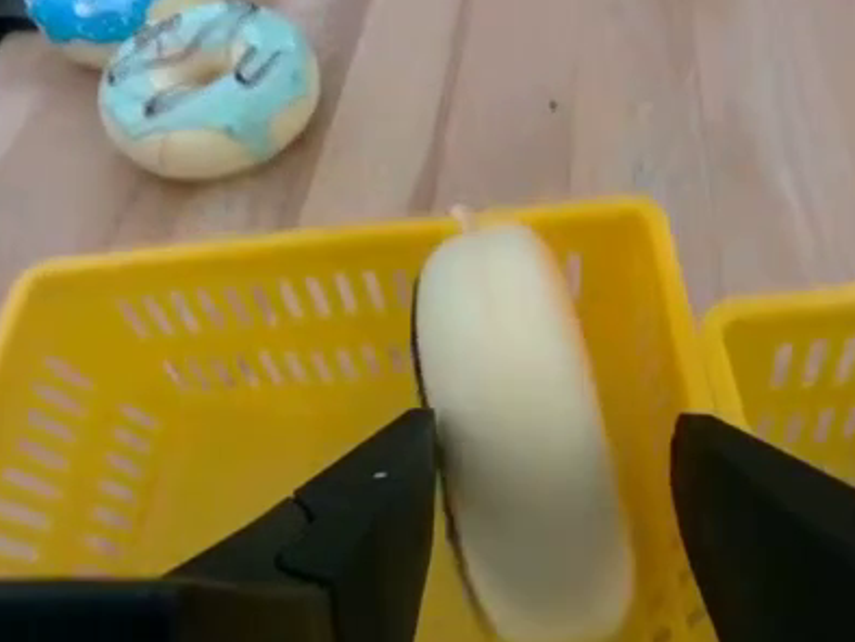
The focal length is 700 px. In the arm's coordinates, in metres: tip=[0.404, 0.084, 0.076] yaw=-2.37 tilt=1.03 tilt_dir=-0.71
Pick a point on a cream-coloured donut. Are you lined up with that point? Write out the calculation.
Cream-coloured donut: pixel (519, 426)
Going straight down, the gripper lands at: (551, 437)
Offset right in the image ≈ -0.004 m
Offset up in the image ≈ -0.001 m
Image right, in the arm's axes = (cos(yaw), sin(yaw)) = (cos(-2.37), sin(-2.37)) = (-0.717, -0.697)
Image up, in the arm's axes = (-sin(yaw), cos(yaw)) = (0.697, -0.717)
Move = offset right × image right + offset up × image up = -0.004 × (-0.717, -0.697) + (-0.001) × (0.697, -0.717) = (0.002, 0.004) m
Target = tip + move = (0.404, 0.084) + (0.002, 0.004) = (0.406, 0.088) m
Length of the move = √(0.002² + 0.004²) = 0.004 m
Lined up (within 0.02 m)? 0.004 < 0.02, so yes
